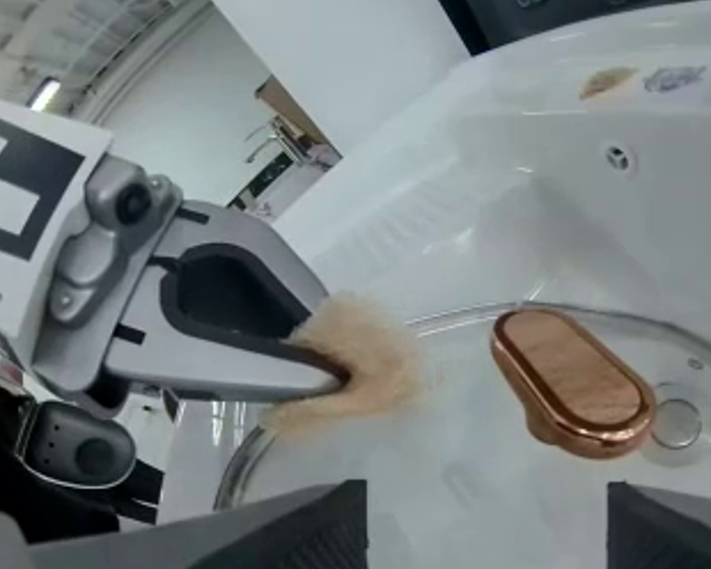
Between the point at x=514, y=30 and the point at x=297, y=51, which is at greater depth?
The point at x=297, y=51
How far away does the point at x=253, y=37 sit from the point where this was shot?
Approximately 54.5 cm
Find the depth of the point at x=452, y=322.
Approximately 28.3 cm
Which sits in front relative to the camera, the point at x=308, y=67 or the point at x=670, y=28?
The point at x=670, y=28
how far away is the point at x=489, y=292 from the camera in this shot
Approximately 29.3 cm
